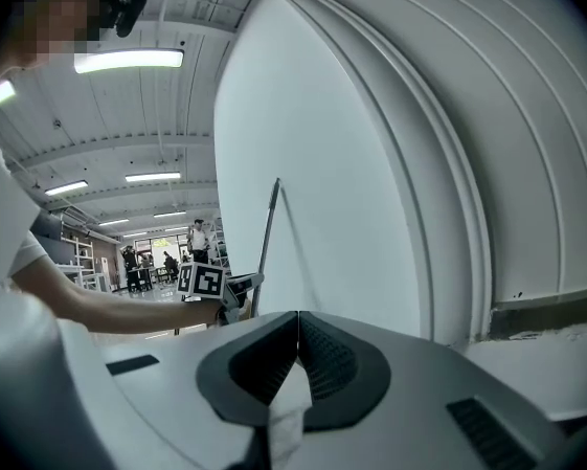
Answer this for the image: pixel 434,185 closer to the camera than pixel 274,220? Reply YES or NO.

YES

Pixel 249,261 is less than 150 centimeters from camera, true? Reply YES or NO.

YES

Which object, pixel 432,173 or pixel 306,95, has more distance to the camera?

pixel 306,95

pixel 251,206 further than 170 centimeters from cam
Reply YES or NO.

NO

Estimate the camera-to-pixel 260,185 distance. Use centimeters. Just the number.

66.1

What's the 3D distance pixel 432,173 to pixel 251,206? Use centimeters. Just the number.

72.1

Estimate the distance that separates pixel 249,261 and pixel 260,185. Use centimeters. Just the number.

45.9

